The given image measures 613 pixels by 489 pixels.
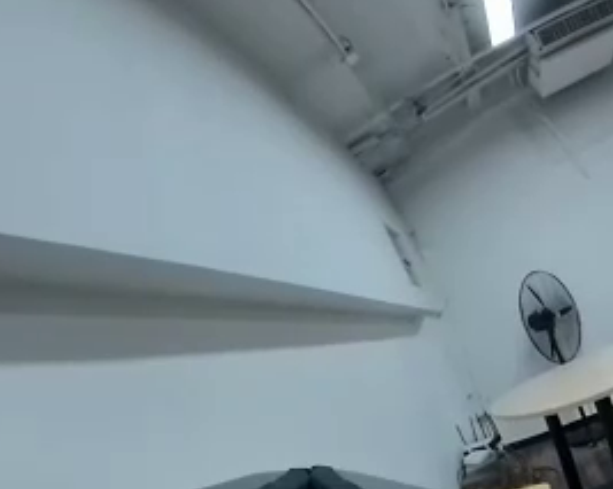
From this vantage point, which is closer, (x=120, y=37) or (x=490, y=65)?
(x=120, y=37)

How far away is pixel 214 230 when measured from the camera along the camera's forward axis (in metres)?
0.85

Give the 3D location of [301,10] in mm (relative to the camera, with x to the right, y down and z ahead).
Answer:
(-22, -1361, 1868)

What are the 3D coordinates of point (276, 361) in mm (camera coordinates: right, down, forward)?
(-94, 365, 1038)

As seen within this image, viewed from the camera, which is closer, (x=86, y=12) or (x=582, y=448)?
(x=86, y=12)

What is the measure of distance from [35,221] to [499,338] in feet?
10.94

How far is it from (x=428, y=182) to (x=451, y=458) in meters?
2.62

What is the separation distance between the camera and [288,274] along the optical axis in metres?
1.04

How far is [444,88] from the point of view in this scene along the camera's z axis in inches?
114.15

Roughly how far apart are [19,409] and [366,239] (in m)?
1.84

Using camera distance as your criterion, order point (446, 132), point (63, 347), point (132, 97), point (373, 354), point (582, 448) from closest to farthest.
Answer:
point (63, 347), point (132, 97), point (373, 354), point (582, 448), point (446, 132)

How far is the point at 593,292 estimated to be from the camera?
97.90 inches

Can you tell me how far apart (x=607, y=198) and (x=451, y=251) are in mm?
1533

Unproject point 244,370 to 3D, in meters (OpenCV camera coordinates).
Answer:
(-0.171, 0.343, 0.895)

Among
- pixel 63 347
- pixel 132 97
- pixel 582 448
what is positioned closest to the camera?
pixel 63 347

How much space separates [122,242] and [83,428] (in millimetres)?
341

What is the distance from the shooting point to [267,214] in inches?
45.25

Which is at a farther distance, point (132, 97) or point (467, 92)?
point (467, 92)

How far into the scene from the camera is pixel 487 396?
2.76 meters

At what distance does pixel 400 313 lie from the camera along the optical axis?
2220 millimetres

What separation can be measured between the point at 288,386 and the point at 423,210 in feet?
9.50

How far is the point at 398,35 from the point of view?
2.38 metres

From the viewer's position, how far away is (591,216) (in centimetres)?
262.2
